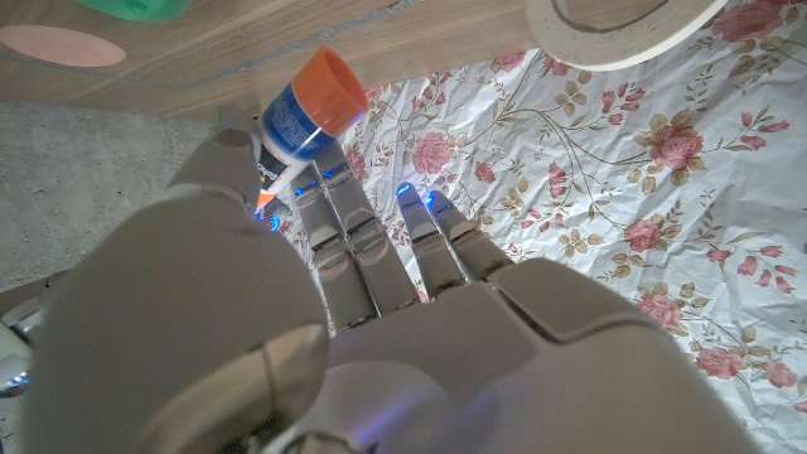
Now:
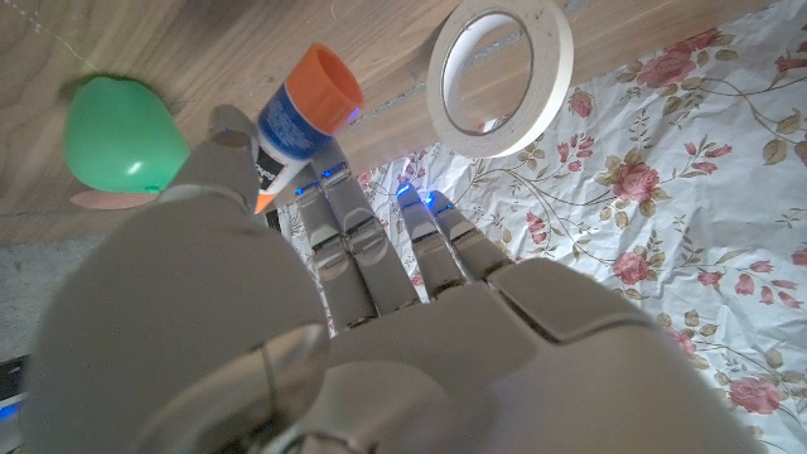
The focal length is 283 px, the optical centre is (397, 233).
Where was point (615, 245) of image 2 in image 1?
[634, 210]
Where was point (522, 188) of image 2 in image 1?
[552, 135]
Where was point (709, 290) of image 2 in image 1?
[713, 267]
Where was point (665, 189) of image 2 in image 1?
[704, 160]
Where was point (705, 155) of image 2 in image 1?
[758, 129]
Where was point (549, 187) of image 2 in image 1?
[581, 138]
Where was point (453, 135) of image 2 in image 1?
[554, 30]
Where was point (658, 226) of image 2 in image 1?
[684, 197]
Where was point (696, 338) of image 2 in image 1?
[685, 308]
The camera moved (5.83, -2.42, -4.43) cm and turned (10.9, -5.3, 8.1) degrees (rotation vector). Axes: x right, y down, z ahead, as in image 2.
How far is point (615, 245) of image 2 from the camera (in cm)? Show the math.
Same point in image 1: (634, 210)
Lens distortion: small
Corrected for the turn = (634, 210) rotated by (-10.9, 5.3, -8.1) degrees = (677, 226)
Disparity in x = 677 - 615 = 62 px
Pixels from centre = 677 - 397 = 280 px
Depth = (focal length · move right - pixels from centre · move ahead) / disparity = (283 · 5.83 - 280 · (-4.43)) / 62 = (1649.89 - (-1240.4)) / 62 = 2890.29 / 62 = 46.6 cm
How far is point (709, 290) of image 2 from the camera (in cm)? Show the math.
Same point in image 1: (713, 267)
Lens distortion: small
Corrected for the turn = (713, 267) rotated by (-10.9, 5.3, -8.1) degrees = (796, 276)
Disparity in x = 796 - 709 = 87 px
Pixels from centre = 796 - 397 = 399 px
Depth = (focal length · move right - pixels from centre · move ahead) / disparity = (283 · 5.83 - 399 · (-4.43)) / 87 = (1649.89 - (-1767.57)) / 87 = 3417.46 / 87 = 39.3 cm
